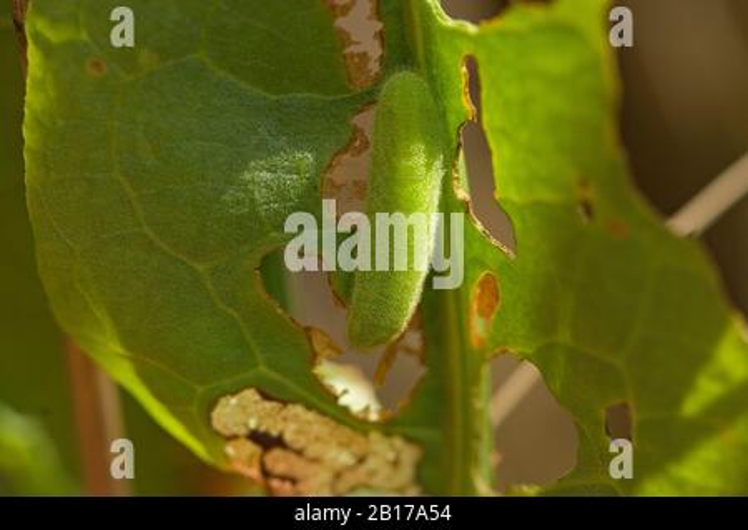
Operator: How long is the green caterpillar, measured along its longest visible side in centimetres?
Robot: 1.6
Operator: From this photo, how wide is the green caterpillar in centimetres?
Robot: 0.4
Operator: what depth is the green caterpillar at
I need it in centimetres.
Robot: 11.6
